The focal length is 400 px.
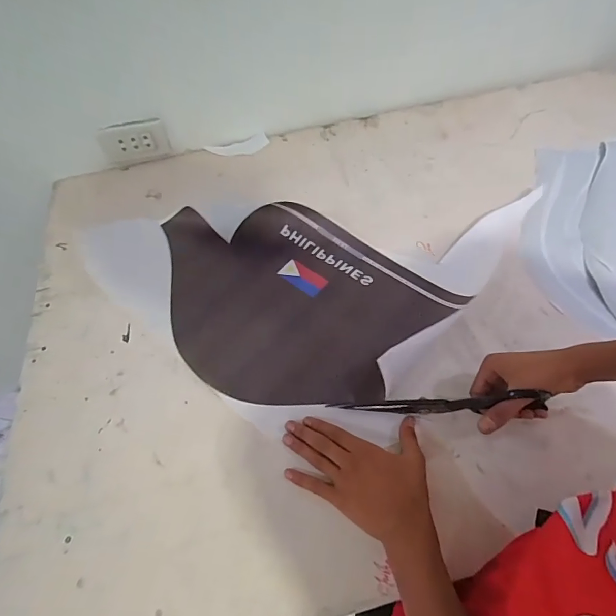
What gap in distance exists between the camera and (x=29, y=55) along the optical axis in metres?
0.748

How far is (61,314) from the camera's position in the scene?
611mm

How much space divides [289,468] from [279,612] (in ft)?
0.438

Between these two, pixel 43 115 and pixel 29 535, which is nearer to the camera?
pixel 29 535

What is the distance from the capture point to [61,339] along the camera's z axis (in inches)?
23.00

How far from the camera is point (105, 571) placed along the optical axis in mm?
420

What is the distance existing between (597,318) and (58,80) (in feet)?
3.396

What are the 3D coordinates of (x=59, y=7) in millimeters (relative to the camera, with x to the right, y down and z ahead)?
(-416, -504, 669)

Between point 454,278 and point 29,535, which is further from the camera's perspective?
point 454,278

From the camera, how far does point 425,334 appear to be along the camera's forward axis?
19.71 inches

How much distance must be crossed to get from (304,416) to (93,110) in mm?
791

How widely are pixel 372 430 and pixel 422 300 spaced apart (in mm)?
206

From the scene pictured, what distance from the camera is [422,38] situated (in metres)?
0.947

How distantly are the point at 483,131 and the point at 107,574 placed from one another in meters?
0.919

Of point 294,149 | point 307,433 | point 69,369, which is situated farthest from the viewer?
point 294,149

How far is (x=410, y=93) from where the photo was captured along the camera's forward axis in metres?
1.097

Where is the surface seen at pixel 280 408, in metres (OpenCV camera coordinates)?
(-0.034, 0.127, 0.505)

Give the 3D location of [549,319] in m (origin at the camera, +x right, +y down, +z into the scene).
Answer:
(0.332, 0.016, 0.550)

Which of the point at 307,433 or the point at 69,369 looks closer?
the point at 307,433

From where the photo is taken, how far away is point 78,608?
1.308 ft

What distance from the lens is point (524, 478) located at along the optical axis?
1.499 ft

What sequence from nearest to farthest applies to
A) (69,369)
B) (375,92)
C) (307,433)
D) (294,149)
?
1. (307,433)
2. (69,369)
3. (294,149)
4. (375,92)

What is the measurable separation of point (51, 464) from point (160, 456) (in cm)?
13.0
